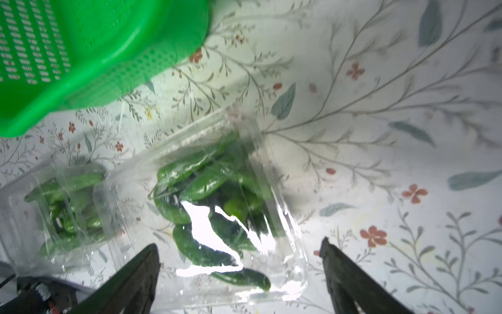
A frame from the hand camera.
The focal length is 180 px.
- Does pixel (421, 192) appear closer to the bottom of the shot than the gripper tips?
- No.
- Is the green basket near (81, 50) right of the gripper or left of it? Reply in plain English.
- In this image, the green basket near (81, 50) sits on the gripper's left.
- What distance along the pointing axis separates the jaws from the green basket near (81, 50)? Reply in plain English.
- In the gripper's forward direction, the gap from the tips to the green basket near (81, 50) measures 214 mm.
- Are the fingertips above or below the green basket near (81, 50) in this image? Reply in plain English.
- The fingertips appear below the green basket near (81, 50) in the image.
